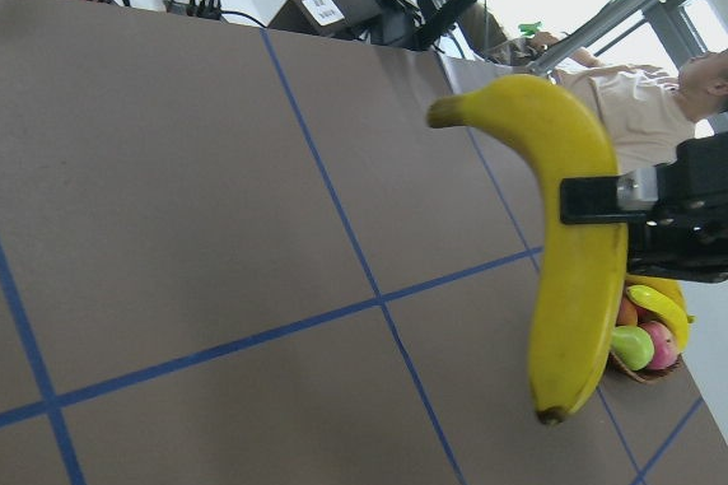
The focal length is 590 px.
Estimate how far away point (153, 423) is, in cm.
48.3
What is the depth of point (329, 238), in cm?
69.7
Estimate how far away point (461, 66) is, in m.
1.10
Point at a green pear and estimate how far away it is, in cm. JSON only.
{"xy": [633, 346], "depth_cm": 95.9}
